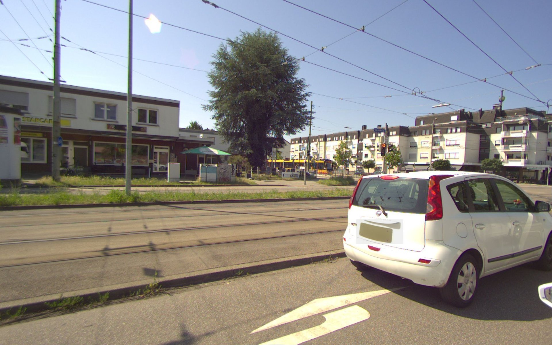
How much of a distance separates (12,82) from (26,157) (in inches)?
224

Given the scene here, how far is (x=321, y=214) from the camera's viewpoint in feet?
29.7

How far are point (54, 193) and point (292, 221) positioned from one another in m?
7.67

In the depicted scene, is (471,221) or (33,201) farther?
(33,201)

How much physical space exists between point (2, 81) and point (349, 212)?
90.2 ft

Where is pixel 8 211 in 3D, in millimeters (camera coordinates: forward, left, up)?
(7486, 7137, -928)

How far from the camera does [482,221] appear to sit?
11.6 feet

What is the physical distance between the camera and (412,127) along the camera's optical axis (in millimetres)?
71844

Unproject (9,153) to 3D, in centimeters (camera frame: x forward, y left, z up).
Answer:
(1572, 1494, 113)

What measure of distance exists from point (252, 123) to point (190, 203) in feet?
99.9

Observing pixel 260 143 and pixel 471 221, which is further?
pixel 260 143

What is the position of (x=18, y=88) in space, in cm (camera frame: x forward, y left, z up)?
(2089, 1914, 611)

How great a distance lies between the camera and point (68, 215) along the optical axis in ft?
24.0

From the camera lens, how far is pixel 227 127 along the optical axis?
36932 mm

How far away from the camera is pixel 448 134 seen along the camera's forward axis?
64341mm

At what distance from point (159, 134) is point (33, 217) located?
20.2m

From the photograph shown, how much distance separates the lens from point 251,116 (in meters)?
36.0

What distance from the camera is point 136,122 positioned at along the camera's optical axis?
25.0 meters

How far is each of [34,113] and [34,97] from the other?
4.00ft

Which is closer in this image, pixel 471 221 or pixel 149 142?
pixel 471 221

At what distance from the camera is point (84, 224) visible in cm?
631

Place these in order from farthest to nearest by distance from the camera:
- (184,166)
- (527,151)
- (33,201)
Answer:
(527,151) > (184,166) > (33,201)

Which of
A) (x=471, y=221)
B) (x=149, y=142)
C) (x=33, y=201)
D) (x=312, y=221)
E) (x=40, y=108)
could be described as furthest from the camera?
(x=149, y=142)
